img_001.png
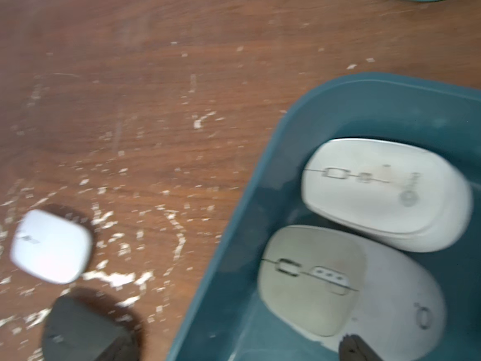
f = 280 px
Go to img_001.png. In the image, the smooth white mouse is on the right.
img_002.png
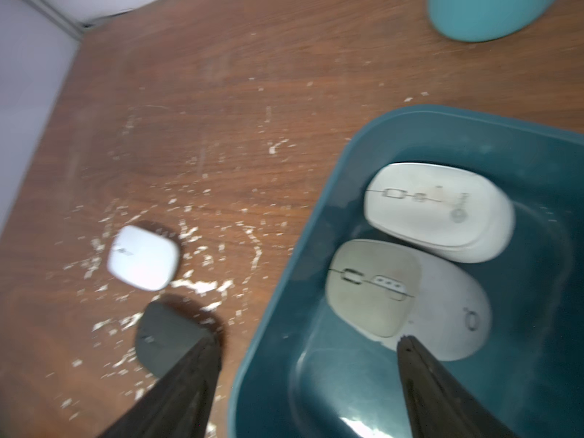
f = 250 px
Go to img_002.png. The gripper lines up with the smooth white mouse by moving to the right.
